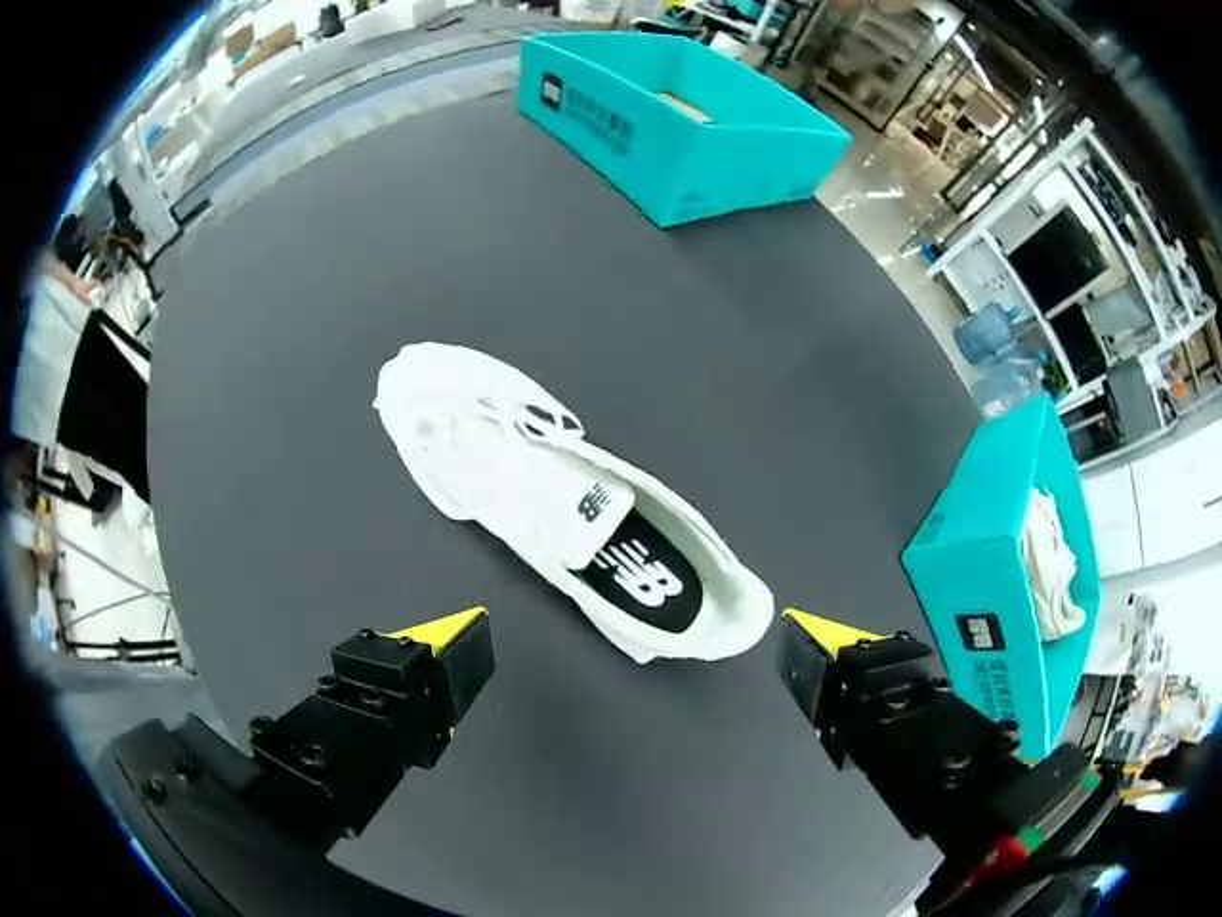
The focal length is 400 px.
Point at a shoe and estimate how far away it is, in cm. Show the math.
Pixel: (493, 449)
Edges: (525, 561), (610, 453)
Apparent size = sqrt((610 - 525)^2 + (561 - 453)^2) = 137 px
Real size: about 7.3 cm
Distance = focal length * real size / apparent size = 400 * 7.3 / 137 = 21.3 cm
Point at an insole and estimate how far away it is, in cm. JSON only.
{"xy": [642, 574], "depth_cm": 24.4}
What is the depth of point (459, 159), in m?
0.359
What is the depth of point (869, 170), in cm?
220.2
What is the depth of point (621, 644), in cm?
26.2
